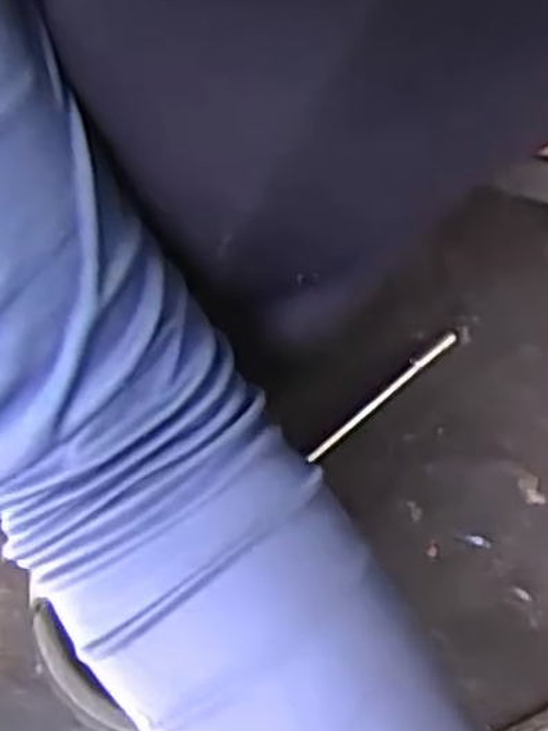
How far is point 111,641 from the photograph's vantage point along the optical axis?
247mm

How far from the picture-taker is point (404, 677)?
0.247 meters

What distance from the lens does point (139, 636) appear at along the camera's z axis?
9.56 inches

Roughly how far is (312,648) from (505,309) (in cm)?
36.8

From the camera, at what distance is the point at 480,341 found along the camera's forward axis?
0.553 meters

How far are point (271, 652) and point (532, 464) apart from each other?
0.286m

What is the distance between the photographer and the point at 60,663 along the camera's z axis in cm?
36.5

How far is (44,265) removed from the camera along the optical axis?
0.230m

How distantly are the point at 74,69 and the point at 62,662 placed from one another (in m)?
0.231

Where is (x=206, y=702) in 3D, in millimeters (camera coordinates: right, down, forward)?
(-18, 90, 238)

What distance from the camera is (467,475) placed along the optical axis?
0.477 m

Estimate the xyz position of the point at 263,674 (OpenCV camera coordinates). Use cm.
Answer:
(-0.3, 8.1, 23.5)

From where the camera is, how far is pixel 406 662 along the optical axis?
0.823ft

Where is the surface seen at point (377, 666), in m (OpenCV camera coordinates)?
(0.028, 0.082, 0.246)

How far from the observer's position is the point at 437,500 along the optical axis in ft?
1.530
